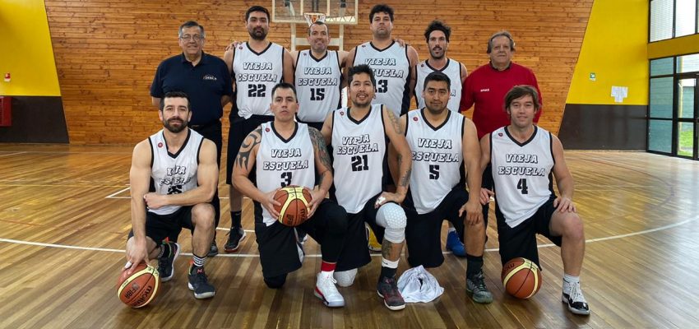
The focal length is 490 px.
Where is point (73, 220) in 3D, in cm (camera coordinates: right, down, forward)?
(-295, 59, 519)

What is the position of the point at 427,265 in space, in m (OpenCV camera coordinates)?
(0.52, 0.68, 3.27)

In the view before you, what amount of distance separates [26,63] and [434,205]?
1385 centimetres

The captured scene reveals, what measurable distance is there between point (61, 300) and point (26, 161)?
8.58 m

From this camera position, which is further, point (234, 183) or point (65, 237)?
point (65, 237)

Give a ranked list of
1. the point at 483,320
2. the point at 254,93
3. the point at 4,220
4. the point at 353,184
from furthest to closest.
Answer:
the point at 4,220 → the point at 254,93 → the point at 353,184 → the point at 483,320

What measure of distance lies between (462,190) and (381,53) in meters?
1.45

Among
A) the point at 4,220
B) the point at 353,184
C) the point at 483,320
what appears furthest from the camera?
the point at 4,220

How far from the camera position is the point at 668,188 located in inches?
292

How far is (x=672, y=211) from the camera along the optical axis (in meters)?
5.73

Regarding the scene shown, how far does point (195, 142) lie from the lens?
128 inches

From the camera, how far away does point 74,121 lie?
13.2 meters

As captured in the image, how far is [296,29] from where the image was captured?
12.6m

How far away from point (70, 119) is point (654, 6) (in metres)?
16.0

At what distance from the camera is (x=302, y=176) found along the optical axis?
329 centimetres

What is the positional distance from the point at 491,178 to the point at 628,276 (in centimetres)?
119

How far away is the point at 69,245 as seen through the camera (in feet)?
13.9

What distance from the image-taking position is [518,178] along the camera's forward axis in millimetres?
3174

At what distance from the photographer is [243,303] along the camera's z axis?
301 centimetres

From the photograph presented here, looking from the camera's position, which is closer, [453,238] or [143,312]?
[143,312]

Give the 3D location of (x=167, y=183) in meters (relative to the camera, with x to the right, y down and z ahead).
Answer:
(-1.21, 0.12, 3.22)

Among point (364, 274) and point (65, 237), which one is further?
point (65, 237)

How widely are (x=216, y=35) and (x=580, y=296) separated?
38.0 ft
